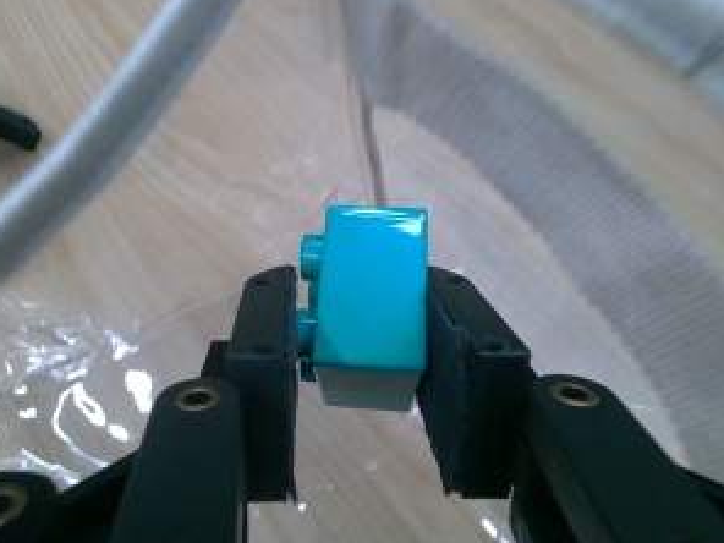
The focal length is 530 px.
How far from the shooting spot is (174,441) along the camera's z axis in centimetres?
6.0

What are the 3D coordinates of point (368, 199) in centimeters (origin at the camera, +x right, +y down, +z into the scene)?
(0.3, -4.0, 29.8)

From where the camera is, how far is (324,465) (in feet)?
0.790

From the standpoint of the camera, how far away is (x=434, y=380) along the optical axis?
90mm

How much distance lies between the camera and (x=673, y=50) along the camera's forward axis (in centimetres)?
8.0

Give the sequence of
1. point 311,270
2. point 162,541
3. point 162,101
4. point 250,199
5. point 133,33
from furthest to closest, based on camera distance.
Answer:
point 133,33
point 250,199
point 311,270
point 162,101
point 162,541

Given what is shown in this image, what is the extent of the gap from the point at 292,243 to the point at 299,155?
0.058 meters

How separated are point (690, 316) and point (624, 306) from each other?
0.042 feet

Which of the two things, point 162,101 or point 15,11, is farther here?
point 15,11

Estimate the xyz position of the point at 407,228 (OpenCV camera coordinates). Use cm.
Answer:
(0.9, -0.9, 10.8)

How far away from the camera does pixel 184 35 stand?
74 millimetres

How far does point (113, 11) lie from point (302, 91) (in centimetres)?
15.9

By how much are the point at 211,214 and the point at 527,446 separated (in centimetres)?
25.0

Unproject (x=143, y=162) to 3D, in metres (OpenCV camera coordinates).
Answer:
(-0.132, -0.066, 0.308)

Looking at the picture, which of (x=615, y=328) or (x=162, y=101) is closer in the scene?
(x=162, y=101)

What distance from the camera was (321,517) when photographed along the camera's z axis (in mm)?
232

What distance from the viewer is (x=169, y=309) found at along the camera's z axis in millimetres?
271

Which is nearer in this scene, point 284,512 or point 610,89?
point 284,512

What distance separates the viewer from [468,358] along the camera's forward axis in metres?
0.077

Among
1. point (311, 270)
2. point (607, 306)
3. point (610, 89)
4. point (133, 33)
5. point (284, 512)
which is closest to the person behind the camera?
point (311, 270)

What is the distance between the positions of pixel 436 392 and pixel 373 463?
16.6cm

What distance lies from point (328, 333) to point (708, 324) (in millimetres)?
78

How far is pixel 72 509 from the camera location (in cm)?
5.7
